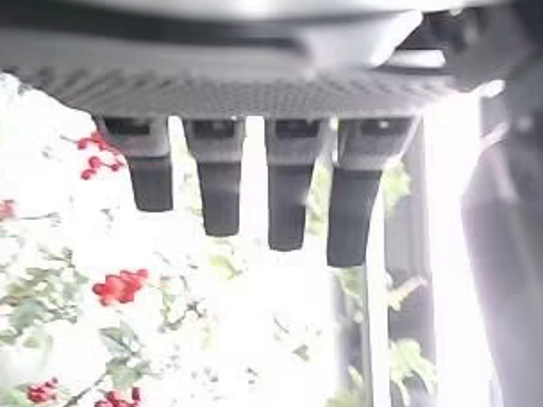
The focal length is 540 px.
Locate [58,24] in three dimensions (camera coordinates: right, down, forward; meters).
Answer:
(-0.023, -0.019, 0.060)

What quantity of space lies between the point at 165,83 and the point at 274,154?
0.06m

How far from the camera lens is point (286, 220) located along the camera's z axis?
0.17 meters

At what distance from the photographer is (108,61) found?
0.07m

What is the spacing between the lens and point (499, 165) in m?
0.09

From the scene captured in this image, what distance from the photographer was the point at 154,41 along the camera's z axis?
64 millimetres

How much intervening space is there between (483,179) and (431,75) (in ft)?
0.06

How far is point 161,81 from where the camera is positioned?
7.7 cm

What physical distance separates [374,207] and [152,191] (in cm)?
6.7

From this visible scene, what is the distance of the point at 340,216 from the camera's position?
162mm

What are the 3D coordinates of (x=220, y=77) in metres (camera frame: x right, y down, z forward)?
(-0.007, -0.016, 0.076)

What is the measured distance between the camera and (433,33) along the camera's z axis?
2.92 inches

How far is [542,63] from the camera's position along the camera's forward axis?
70 mm

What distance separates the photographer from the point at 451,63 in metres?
0.08

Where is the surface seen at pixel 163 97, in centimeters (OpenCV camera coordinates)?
(-1.6, -1.6, 8.4)

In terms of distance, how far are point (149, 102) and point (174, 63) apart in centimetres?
1.8
